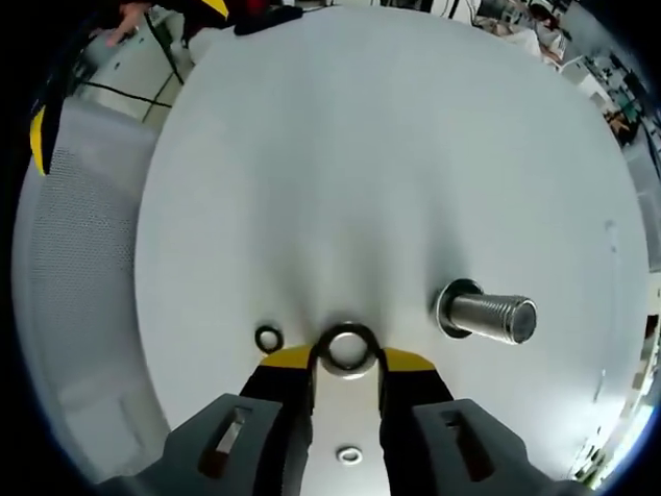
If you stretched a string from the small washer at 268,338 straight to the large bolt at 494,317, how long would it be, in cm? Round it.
As the crow flies, the small washer at 268,338 to the large bolt at 494,317 is 12 cm.
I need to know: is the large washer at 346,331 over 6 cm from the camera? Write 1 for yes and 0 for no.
1
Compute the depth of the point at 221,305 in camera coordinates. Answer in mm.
The point at 221,305 has a depth from the camera of 124 mm.
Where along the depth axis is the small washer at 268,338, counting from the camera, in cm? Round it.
The distance between the lens and the small washer at 268,338 is 12 cm.
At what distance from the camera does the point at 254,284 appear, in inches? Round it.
The camera is separated from the point at 254,284 by 5 in.
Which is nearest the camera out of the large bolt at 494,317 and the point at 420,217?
Comparing the large bolt at 494,317 with the point at 420,217, the nearer to the camera is the large bolt at 494,317.
